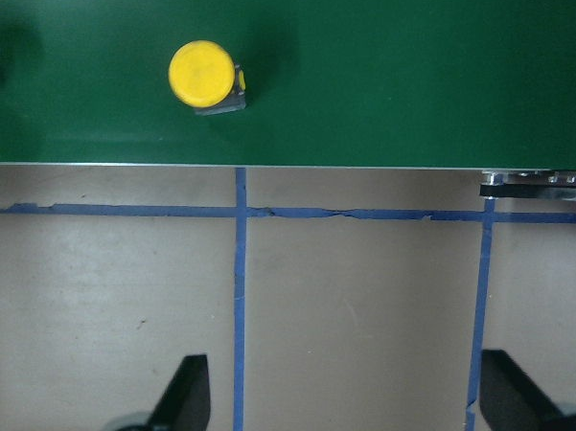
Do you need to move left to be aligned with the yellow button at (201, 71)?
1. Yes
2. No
1

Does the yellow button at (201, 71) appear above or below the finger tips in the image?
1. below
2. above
2

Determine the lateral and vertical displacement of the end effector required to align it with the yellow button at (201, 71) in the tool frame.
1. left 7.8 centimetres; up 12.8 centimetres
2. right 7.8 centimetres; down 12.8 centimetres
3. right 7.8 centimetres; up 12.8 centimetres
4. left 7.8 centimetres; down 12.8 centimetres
1

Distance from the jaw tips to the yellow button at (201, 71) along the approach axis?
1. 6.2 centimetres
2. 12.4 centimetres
2

